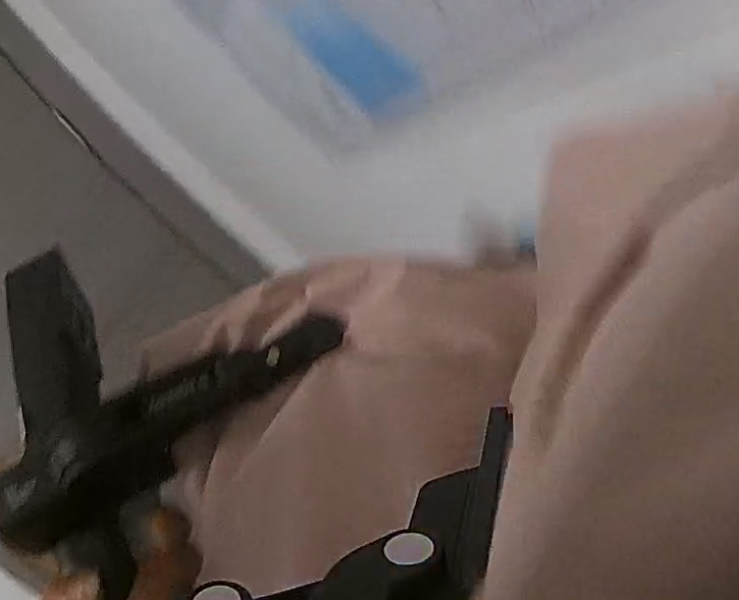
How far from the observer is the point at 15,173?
1075 mm

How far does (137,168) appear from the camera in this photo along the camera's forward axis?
3.544ft

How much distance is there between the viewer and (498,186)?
0.384 meters

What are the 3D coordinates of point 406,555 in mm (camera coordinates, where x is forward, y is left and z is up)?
(79, -4, -34)

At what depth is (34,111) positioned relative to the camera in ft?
3.483

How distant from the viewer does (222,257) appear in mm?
1129

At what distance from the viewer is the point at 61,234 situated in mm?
1101

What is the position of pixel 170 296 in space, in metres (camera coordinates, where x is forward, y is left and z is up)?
(1.130, 0.373, 0.003)

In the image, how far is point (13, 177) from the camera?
107.5 centimetres

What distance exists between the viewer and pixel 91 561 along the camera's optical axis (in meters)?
0.210

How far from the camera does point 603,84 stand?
0.229 meters

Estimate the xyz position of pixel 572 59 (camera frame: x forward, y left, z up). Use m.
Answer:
(0.230, -0.078, 0.097)
